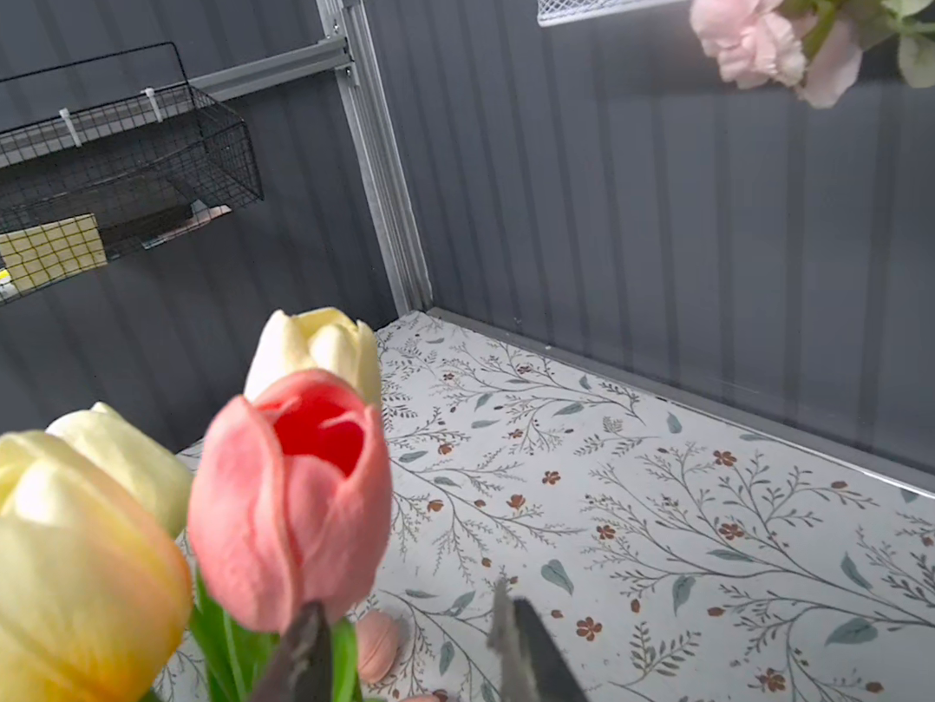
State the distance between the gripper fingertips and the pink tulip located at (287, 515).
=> approximately 0.030 meters
